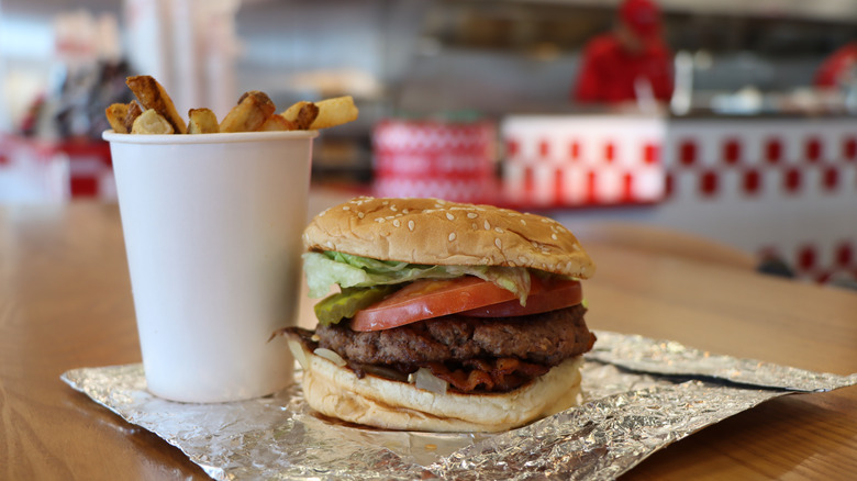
The beef patty located at (x=467, y=339) appears at a camera distance of 45.6 cm.
The sesame seed bun located at (x=432, y=405) has a depth from the camera of 44.4 cm.
From the viewpoint of this photo, the cup of fries located at (x=213, y=237) is 45.0 cm away.
From the lens, pixel (x=426, y=353) is about 45.1 cm away.
Going straight from the beef patty located at (x=467, y=339) to the cup of fries located at (x=213, y=237) covers 10.5 cm.
The distance separating the sesame seed bun located at (x=432, y=405) and pixel (x=426, y=353) is roughly 2.1 cm.
The camera is separated from the burger located at (x=442, y=315) by 45.3 cm.
